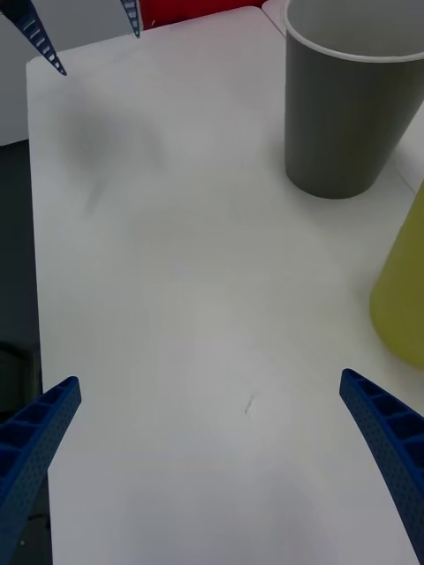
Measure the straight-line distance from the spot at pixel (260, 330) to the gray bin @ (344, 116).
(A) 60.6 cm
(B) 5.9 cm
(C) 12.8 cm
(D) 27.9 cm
D
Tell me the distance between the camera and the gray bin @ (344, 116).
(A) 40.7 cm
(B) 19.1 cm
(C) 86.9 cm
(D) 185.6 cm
A
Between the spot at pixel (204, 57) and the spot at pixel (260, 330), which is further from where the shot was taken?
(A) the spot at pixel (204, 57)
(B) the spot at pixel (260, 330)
A
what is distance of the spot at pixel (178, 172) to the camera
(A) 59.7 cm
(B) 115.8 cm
A
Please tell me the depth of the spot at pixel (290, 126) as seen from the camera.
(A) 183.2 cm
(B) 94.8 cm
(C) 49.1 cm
C
